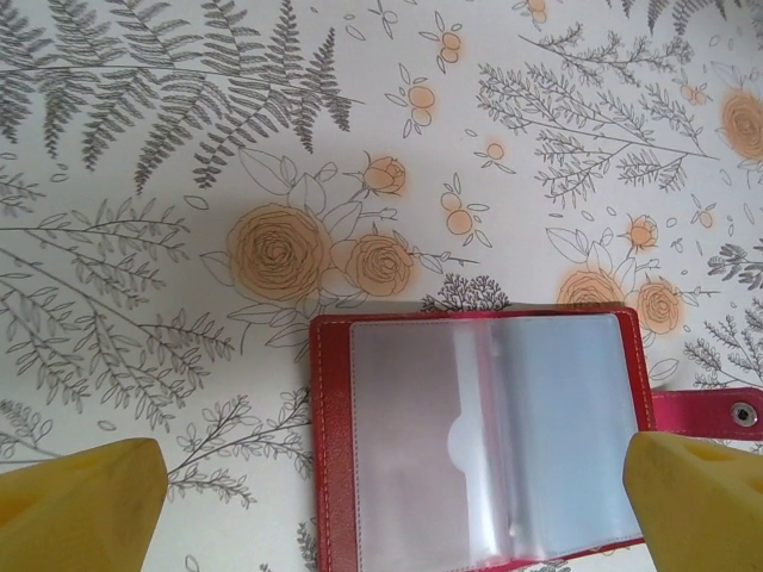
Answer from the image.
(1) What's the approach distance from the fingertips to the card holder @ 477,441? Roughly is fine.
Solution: 7 cm
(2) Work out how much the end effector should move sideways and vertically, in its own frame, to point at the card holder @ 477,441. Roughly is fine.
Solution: 4 cm right, 7 cm down
